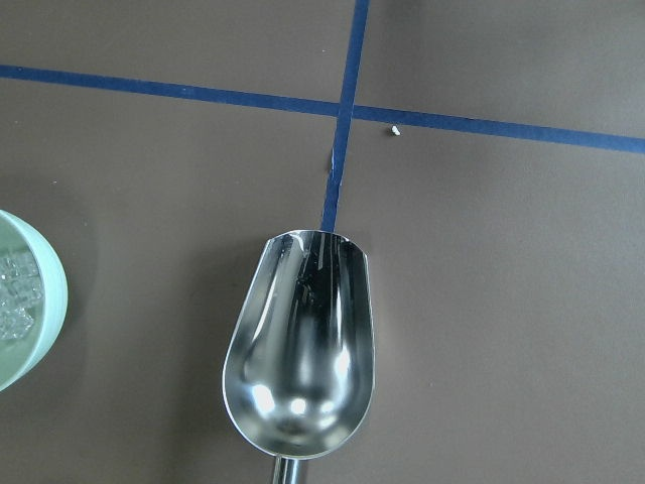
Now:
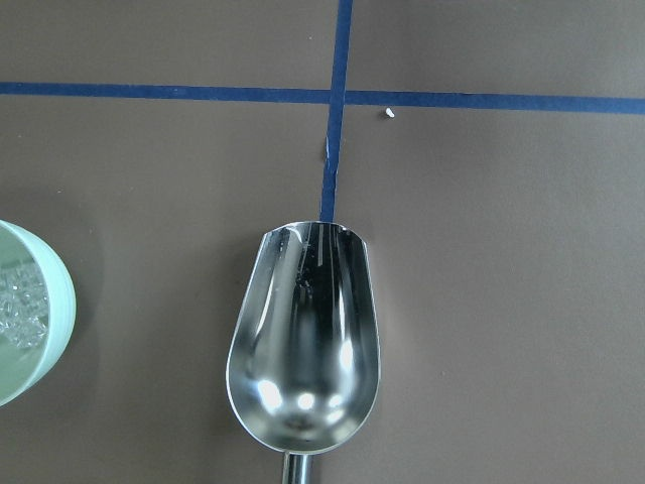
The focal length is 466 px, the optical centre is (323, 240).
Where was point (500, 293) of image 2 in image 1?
[489, 311]
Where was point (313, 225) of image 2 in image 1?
[315, 234]
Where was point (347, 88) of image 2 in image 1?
[355, 103]
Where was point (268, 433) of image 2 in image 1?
[261, 436]
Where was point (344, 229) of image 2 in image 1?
[346, 240]
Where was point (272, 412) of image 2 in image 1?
[265, 416]
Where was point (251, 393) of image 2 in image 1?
[244, 396]
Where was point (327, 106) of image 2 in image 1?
[334, 119]
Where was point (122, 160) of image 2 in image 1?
[124, 155]
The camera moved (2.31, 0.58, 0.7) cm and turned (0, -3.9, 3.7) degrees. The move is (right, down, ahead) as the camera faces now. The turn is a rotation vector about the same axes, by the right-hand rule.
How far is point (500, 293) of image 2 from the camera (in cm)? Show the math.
Same point in image 1: (489, 311)
Lens distortion: small
With the camera's turn undone = (489, 311) rotated by (0, 3.9, -3.7) degrees = (530, 301)
Shift in x = 530 - 500 = 30 px
Pixels from centre = 530 - 323 = 207 px
Depth = (focal length * move right - pixels from centre * move ahead) / shift = (466 * 2.31 - 207 * 0.7) / 30 = (1076.46 - 144.9) / 30 = 931.56 / 30 = 31.1 cm
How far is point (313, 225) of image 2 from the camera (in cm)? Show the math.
Same point in image 1: (315, 234)
Lens distortion: small
With the camera's turn undone = (315, 234) rotated by (0, 3.9, -3.7) degrees = (346, 233)
Shift in x = 346 - 313 = 33 px
Pixels from centre = 346 - 323 = 23 px
Depth = (focal length * move right - pixels from centre * move ahead) / shift = (466 * 2.31 - 23 * 0.7) / 33 = (1076.46 - 16.1) / 33 = 1060.36 / 33 = 32.1 cm
